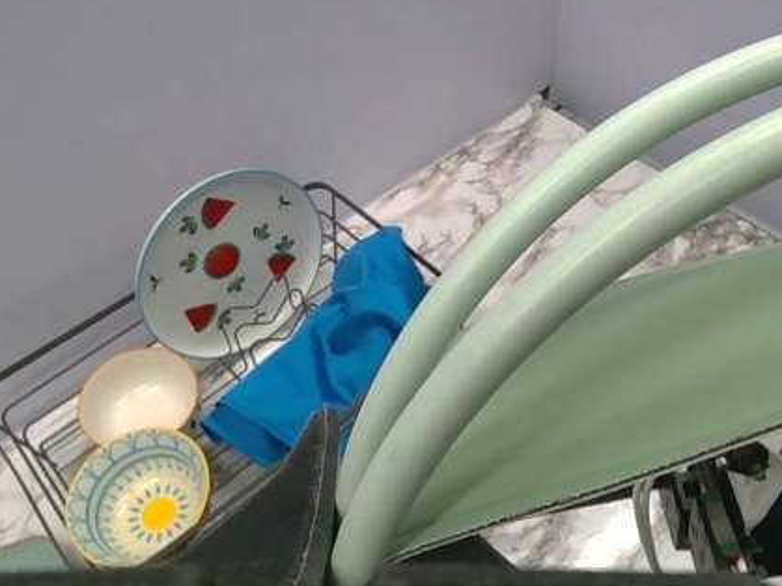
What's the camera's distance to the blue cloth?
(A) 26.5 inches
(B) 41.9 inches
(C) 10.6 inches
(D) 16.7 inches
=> A
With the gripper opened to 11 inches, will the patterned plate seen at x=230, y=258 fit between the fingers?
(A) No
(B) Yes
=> B
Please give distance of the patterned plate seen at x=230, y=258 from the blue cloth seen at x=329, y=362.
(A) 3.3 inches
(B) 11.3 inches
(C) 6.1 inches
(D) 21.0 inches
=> C
